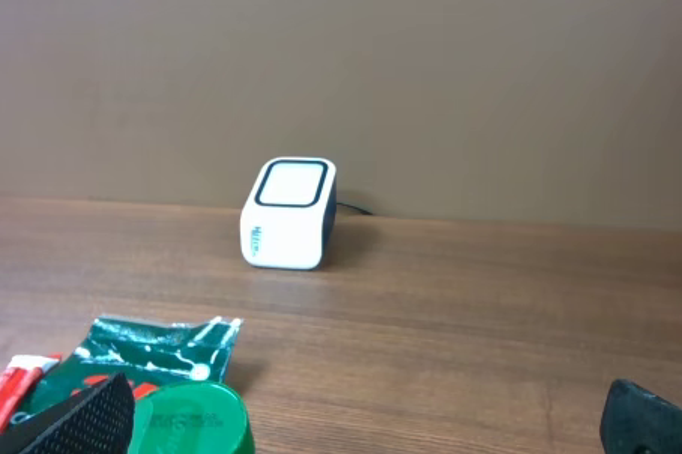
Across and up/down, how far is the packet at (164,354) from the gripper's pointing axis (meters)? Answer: Move the gripper 0.155 metres to the left and 0.170 metres down.
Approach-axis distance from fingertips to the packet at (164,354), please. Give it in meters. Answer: Something like 0.219 metres.
